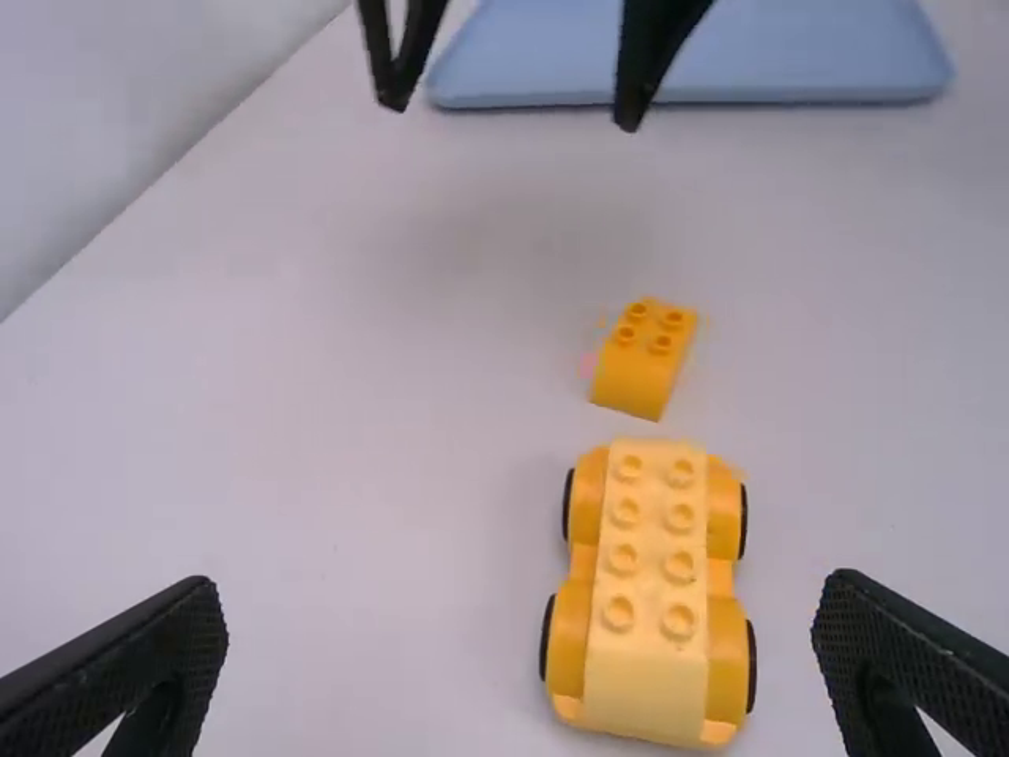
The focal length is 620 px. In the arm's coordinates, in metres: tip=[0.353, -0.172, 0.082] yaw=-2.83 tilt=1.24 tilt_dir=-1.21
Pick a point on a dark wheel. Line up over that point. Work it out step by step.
Dark wheel: pixel (544, 639)
Going straight down, the gripper lands: below the image
Gap right in the image ≈ -0.007 m
Gap up in the image ≈ 0.031 m
Image right, in the arm's axes = (cos(yaw), sin(yaw)) = (cos(-2.83), sin(-2.83)) = (-0.952, -0.307)
Image up, in the arm's axes = (-sin(yaw), cos(yaw)) = (0.307, -0.952)
Move = gap right × image right + gap up × image up = -0.007 × (-0.952, -0.307) + 0.031 × (0.307, -0.952) = (0.016, -0.027) m
Target = tip + move = (0.353, -0.172) + (0.016, -0.027) = (0.369, -0.199) m
Length of the move = √(0.016² + (-0.027)²) = 0.031 m
Lined up before moving (within 0.02 m)? 0.031 ≥ 0.02, so no
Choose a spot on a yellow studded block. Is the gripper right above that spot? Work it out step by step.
Yellow studded block: pixel (642, 354)
Going straight down, the gripper lands: below the image
Gap right in the image ≈ 0.038 m
Gap up in the image ≈ 0.147 m
Image right, in the arm's axes = (cos(yaw), sin(yaw)) = (cos(-2.83), sin(-2.83)) = (-0.952, -0.307)
Image up, in the arm's axes = (-sin(yaw), cos(yaw)) = (0.307, -0.952)
Move = gap right × image right + gap up × image up = 0.038 × (-0.952, -0.307) + 0.147 × (0.307, -0.952) = (0.009, -0.152) m
Target = tip + move = (0.353, -0.172) + (0.009, -0.152) = (0.362, -0.324) m
Length of the move = √(0.009² + (-0.152)²) = 0.152 m
Lined up (within 0.02 m)? 0.152 ≥ 0.02, so no
